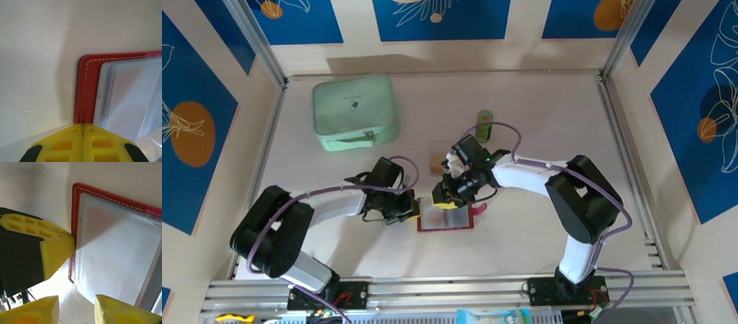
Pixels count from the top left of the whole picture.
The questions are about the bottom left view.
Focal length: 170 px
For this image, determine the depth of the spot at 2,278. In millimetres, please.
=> About 123 millimetres.
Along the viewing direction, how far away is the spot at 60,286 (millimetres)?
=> Approximately 213 millimetres.
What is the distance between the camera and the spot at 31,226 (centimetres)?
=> Approximately 13 centimetres.
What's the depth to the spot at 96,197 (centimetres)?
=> Somewhere near 12 centimetres.
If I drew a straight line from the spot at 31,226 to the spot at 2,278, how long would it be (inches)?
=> Straight line: 2 inches.
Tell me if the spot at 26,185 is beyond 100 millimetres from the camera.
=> Yes.
